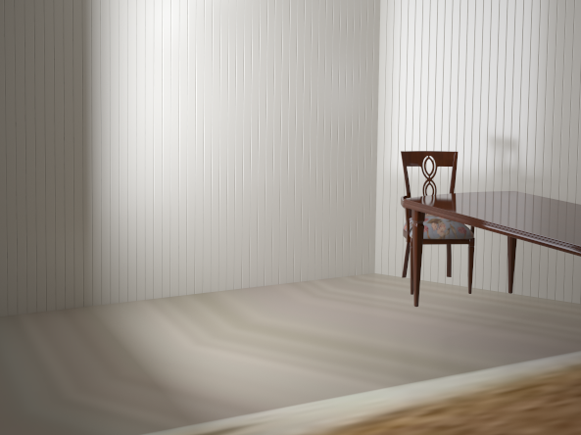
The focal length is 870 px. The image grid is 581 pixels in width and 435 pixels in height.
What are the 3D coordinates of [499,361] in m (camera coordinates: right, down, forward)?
(1.03, 0.70, 4.32)

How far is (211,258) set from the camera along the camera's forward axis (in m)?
5.53

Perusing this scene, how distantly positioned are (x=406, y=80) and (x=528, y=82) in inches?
33.0

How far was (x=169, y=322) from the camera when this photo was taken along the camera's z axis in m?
4.93

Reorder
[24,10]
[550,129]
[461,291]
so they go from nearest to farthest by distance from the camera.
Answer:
[24,10] → [550,129] → [461,291]

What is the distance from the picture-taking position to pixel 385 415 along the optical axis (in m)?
3.66

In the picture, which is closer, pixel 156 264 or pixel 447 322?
pixel 447 322

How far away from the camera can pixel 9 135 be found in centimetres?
488

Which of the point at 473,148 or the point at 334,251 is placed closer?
the point at 473,148

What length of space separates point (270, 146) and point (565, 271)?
6.59ft

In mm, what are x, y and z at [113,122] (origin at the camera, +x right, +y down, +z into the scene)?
(-1040, -557, 5112)

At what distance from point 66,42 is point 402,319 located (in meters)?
2.48

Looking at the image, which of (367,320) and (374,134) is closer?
(367,320)

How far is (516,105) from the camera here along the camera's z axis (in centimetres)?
535

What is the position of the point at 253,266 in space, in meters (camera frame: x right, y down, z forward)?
(-0.24, 0.31, 5.66)

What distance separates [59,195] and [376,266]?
2.22 metres

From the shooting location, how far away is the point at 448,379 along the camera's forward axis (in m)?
4.07

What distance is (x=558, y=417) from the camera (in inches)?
143

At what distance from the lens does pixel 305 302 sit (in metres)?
5.34

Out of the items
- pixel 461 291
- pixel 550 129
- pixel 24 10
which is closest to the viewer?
pixel 24 10

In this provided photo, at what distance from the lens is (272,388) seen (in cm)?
396

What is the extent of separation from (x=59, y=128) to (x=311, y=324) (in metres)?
1.81

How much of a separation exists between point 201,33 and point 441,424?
2822 millimetres
